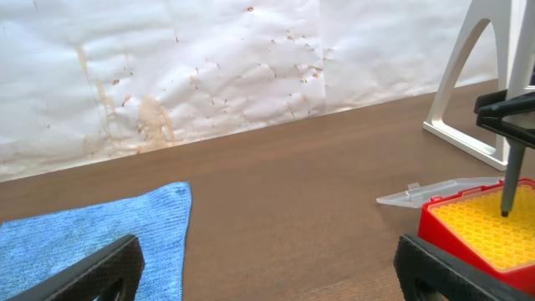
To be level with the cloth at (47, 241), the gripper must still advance 19 cm.
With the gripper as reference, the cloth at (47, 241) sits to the left.
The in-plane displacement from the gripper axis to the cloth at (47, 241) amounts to 31 cm to the left and 20 cm down.
